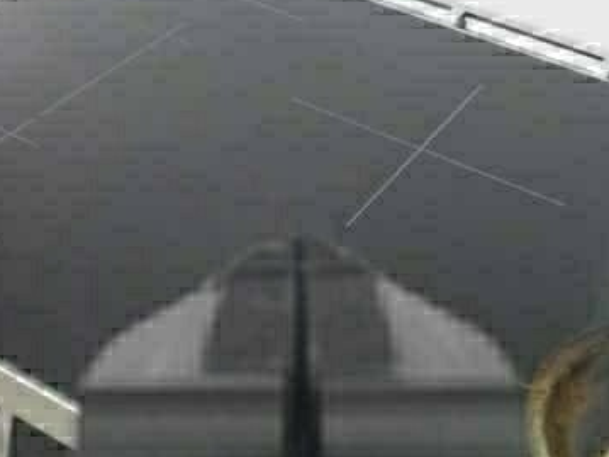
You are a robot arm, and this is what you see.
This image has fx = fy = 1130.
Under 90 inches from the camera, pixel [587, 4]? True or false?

true

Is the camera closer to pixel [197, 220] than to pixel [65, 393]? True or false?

false

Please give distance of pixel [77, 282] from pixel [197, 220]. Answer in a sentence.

Going straight from pixel [77, 282] to pixel [197, 220] covers 3.6 inches.

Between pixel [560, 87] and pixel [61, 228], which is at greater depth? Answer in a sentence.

Of pixel [560, 87] and pixel [61, 228], the camera is farther from pixel [560, 87].

